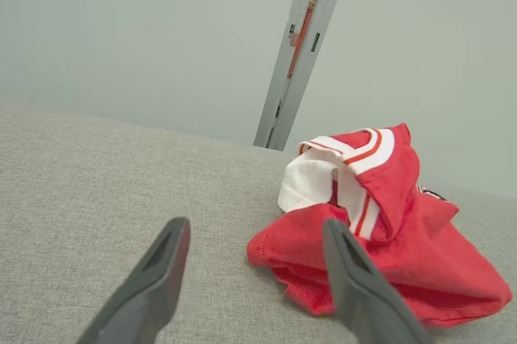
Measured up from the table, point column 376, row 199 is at 86 mm.
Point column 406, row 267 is 61 mm above the table.
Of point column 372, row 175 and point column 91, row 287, point column 91, row 287 is lower.
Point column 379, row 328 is 128 mm above the table.
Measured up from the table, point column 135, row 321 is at 116 mm.
